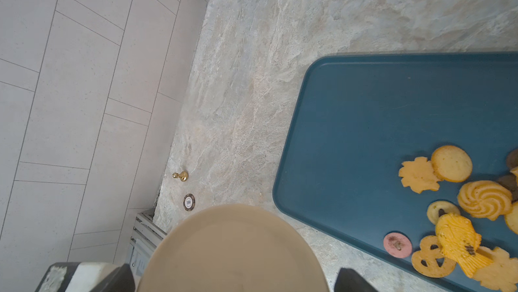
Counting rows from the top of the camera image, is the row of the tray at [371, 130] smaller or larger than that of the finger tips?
smaller

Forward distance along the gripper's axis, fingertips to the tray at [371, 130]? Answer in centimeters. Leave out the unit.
25.6

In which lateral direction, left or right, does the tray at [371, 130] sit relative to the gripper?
right

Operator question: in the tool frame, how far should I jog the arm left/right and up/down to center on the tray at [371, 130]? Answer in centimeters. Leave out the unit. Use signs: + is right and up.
(21.1, -3.6)

